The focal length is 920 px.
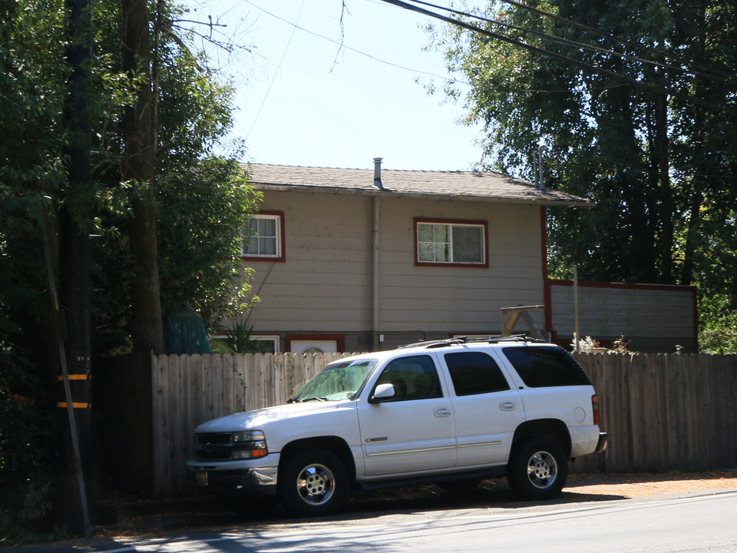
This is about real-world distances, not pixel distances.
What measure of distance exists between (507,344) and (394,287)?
7.58m

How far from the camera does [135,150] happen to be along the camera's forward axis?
1247cm

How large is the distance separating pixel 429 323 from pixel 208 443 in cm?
931

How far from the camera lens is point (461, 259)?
64.8ft

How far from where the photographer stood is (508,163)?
28.1 metres

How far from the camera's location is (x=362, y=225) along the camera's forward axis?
19.0 m

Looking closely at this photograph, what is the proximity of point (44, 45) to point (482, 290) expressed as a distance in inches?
451

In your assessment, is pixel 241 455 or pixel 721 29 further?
pixel 721 29

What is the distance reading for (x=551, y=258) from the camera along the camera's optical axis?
98.5ft

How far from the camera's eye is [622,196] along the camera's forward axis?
26.8 m

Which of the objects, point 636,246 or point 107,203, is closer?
point 107,203

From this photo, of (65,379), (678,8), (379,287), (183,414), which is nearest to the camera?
(65,379)

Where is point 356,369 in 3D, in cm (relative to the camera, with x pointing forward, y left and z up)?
(1107, 14, -113)

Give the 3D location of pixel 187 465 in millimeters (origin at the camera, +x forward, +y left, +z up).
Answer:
(10785, 2124, -2223)

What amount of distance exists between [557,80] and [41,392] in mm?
18117

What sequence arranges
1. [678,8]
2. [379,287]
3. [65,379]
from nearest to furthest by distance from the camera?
[65,379], [379,287], [678,8]

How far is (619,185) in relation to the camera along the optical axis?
1050 inches

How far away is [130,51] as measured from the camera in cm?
1244

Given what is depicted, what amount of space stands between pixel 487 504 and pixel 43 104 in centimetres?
689

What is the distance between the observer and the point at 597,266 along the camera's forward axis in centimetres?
2713

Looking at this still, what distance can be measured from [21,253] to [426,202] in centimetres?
1043

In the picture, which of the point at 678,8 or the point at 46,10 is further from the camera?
the point at 678,8

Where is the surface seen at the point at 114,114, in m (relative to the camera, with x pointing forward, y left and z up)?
(11.24, 3.12, 1.98)
